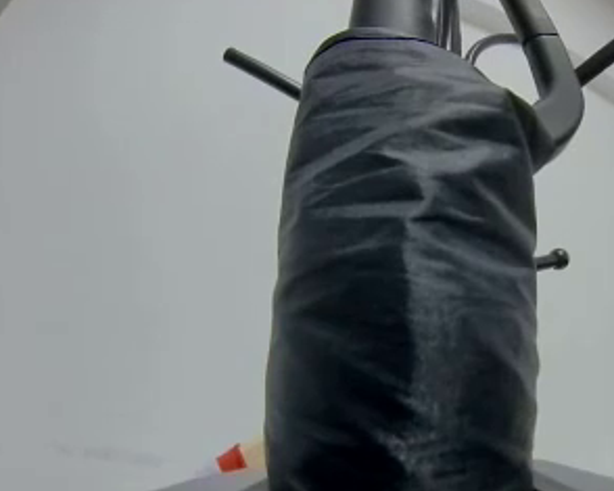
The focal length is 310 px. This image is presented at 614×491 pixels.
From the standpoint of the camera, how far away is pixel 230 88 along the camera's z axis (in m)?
0.65

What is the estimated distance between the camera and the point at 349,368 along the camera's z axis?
5.8 centimetres

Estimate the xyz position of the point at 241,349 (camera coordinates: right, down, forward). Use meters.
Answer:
(-0.113, 0.168, 0.514)

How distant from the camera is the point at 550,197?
625mm

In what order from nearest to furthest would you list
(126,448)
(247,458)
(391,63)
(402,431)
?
(402,431), (391,63), (247,458), (126,448)

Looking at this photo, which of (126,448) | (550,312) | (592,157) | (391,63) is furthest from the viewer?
(592,157)

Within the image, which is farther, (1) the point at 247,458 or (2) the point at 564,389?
(2) the point at 564,389

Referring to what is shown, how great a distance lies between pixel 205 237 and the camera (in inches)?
22.22

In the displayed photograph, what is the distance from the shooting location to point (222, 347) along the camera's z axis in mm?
515

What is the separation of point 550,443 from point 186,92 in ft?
3.55

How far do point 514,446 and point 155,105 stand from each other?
2.484ft

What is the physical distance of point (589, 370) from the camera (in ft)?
1.67

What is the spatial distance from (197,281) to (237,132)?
0.28m

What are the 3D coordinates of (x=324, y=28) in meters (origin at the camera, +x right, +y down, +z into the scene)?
(0.015, -0.519, 0.710)

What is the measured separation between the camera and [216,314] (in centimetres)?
53.0

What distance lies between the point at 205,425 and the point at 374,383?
0.53m

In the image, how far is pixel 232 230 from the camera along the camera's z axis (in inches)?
22.37

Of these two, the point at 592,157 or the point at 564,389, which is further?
the point at 592,157

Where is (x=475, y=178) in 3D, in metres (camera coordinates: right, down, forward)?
(0.038, -0.017, 0.067)

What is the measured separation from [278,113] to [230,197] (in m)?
0.20

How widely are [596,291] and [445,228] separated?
2.787 ft

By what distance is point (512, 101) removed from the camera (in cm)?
7.6
